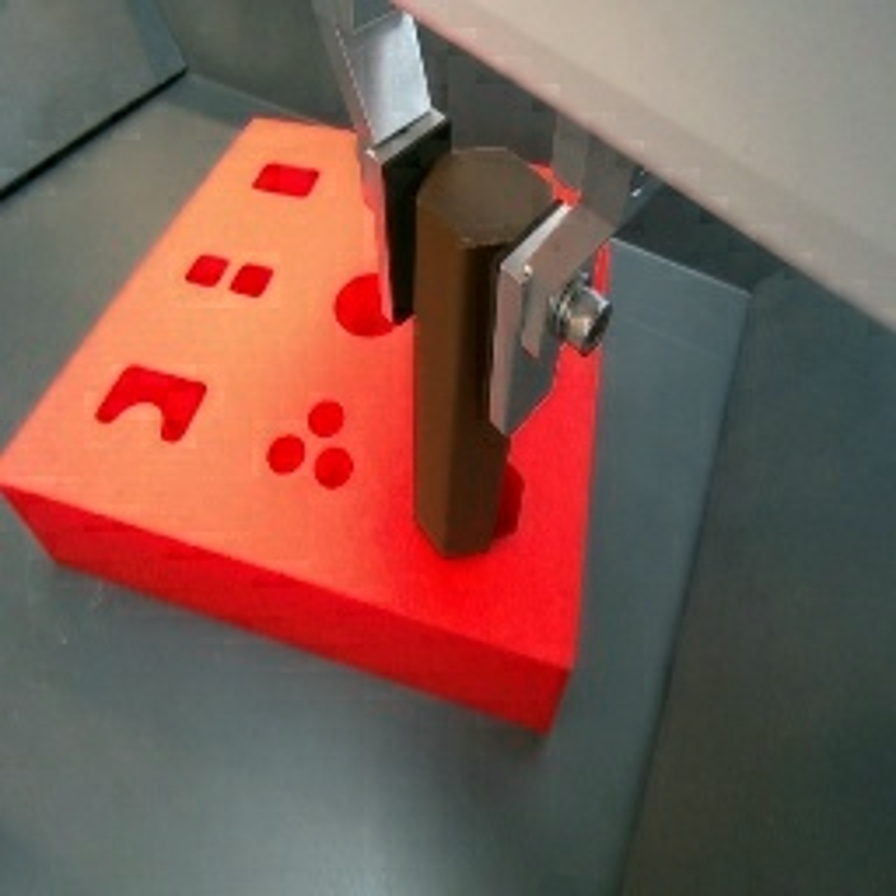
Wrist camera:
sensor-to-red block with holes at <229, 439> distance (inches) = 8.7
